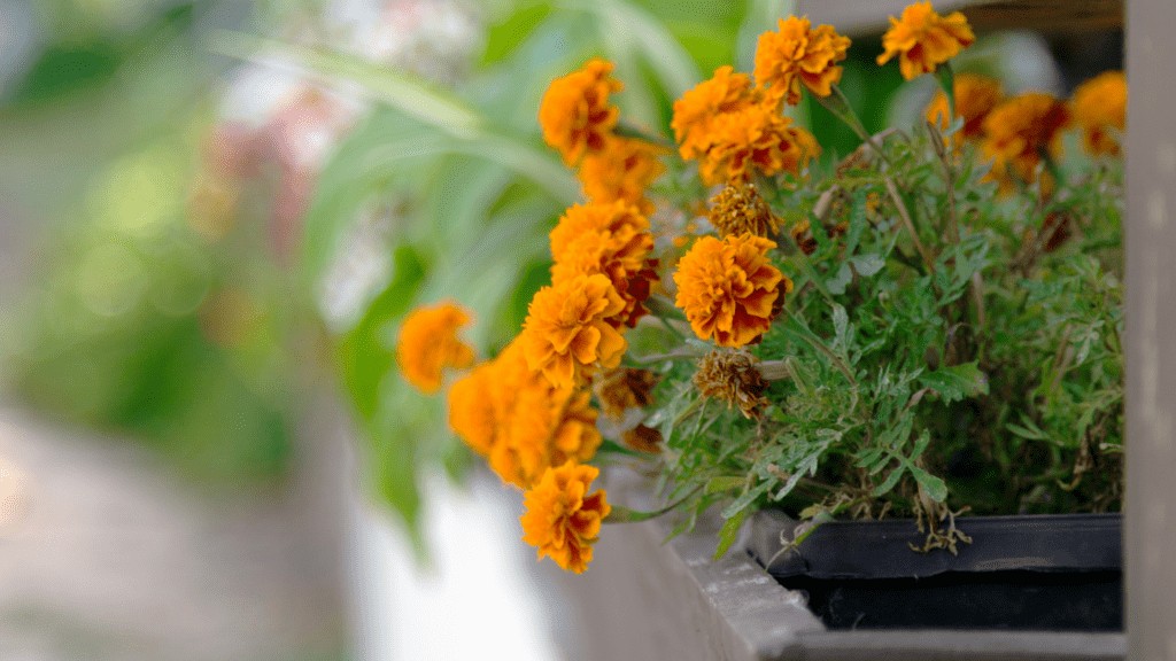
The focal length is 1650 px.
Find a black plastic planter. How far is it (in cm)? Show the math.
Pixel: (962, 581)
Opposite edges: (757, 560), (1121, 577)
Size in the image = sqrt((1121 - 757)^2 + (577 - 560)^2) = 364 px
Real size ≈ 15.1 cm
Depth = focal length * real size / size in the image = 1650 * 15.1 / 364 = 68.4 cm
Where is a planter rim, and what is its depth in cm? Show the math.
Pixel: (974, 558)
Opposite edges: (751, 551), (1119, 544)
Size in the image = sqrt((1119 - 751)^2 + (551 - 544)^2) = 368 px
Real size ≈ 15.4 cm
Depth = focal length * real size / size in the image = 1650 * 15.4 / 368 = 69.0 cm
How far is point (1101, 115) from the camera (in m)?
0.936
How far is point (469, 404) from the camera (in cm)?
81.2
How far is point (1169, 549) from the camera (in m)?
0.541
